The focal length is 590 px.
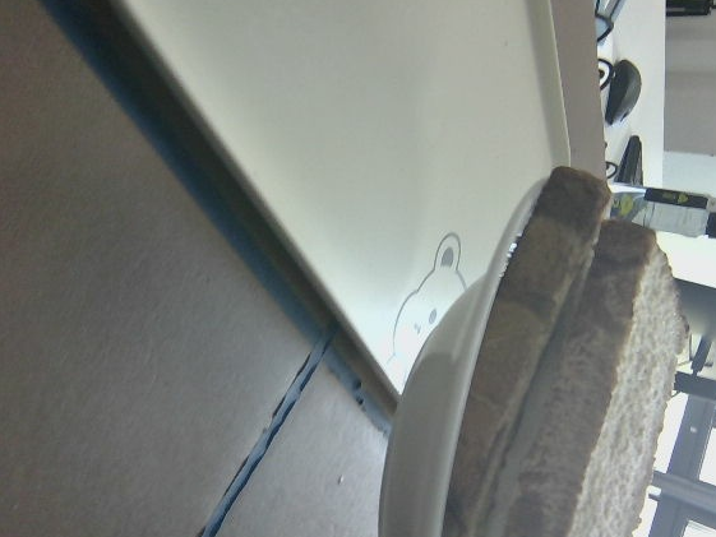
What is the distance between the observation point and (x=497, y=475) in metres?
0.134

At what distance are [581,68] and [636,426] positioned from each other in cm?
43.2

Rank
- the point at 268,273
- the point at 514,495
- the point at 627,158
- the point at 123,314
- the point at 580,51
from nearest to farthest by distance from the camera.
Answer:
the point at 514,495, the point at 123,314, the point at 268,273, the point at 580,51, the point at 627,158

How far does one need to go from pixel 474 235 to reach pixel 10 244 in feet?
0.978

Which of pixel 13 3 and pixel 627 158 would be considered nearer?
pixel 13 3

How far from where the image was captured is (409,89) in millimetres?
305

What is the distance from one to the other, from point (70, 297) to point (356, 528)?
246mm

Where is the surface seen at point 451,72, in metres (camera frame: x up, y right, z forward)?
(0.111, 0.053, 0.335)

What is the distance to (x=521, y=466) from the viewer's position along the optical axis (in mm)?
134

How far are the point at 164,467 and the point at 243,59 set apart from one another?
0.505ft

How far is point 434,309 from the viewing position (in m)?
0.379

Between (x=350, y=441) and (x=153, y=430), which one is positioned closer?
(x=153, y=430)

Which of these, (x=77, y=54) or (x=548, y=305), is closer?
(x=548, y=305)

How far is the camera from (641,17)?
1009 mm

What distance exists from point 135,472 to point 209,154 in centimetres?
11.7

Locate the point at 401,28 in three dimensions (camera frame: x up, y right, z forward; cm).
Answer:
(11.6, 2.1, 28.9)

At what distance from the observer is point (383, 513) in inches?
5.88

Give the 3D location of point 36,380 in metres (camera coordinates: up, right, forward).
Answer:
(-0.033, -0.096, 0.178)

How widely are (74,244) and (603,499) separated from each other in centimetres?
16.3

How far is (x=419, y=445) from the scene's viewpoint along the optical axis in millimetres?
145

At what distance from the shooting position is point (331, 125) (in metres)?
0.261

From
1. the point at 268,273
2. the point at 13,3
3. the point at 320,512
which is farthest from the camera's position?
the point at 320,512

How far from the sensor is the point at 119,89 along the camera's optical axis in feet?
0.592
